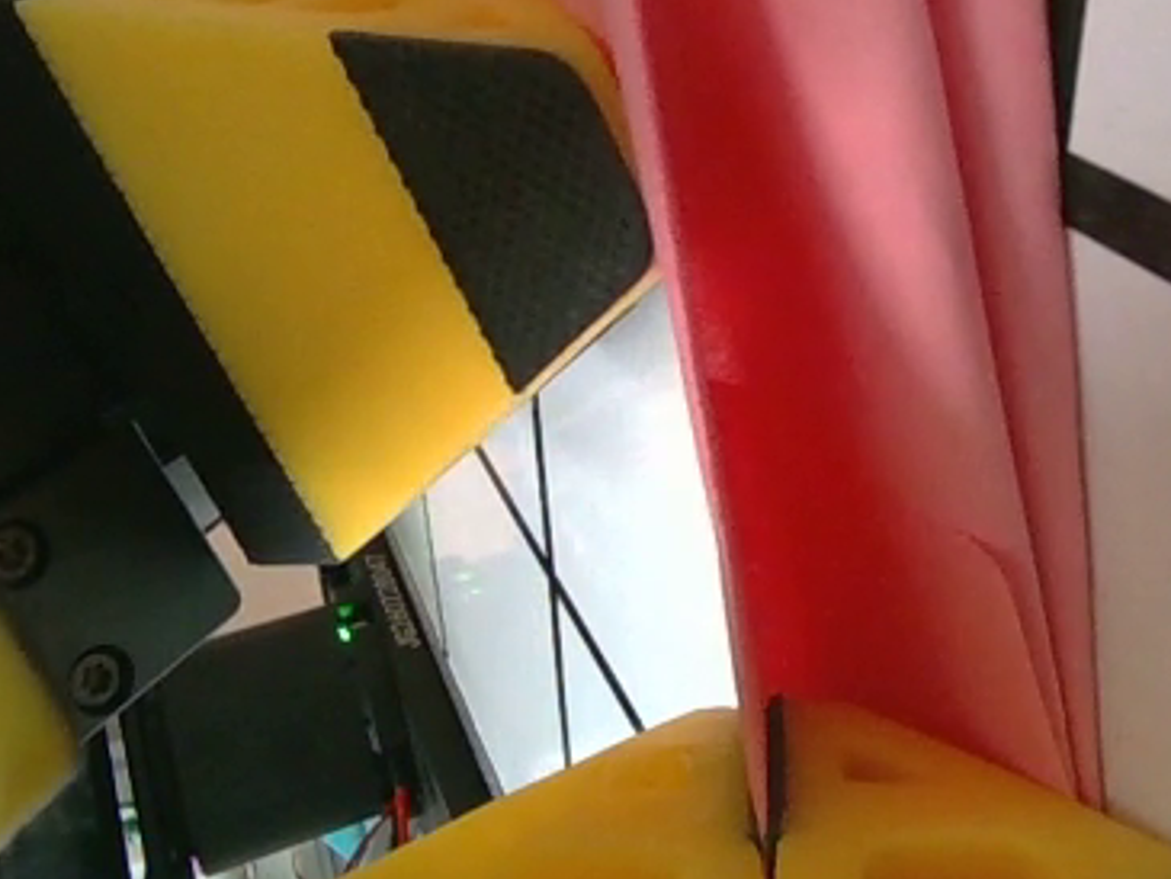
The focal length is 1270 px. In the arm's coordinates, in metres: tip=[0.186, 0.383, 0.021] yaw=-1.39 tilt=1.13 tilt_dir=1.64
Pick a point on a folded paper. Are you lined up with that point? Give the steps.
Folded paper: pixel (829, 165)
Going straight down, the gripper lands at: (899, 731)
Offset right in the picture: about 0.006 m (measured parallel to the ground, though from here the point appears left of the landing spot)
Offset up in the picture: about 0.047 m
Picture right, in the arm's axes = (cos(yaw), sin(yaw)) = (cos(-1.39), sin(-1.39)) = (0.180, -0.984)
Picture up, in the arm's axes = (-sin(yaw), cos(yaw)) = (0.984, 0.180)
Move = offset right * picture right + offset up * picture up = 0.006 * (0.180, -0.984) + 0.047 * (0.984, 0.180) = (0.047, 0.003) m
Goal = tip + move = (0.186, 0.383) + (0.047, 0.003) = (0.233, 0.386) m
Distance to move = sqrt(0.047^2 + 0.003^2) = 0.047 m
Lined up (within 0.02 m)? 0.047 >= 0.02, so no
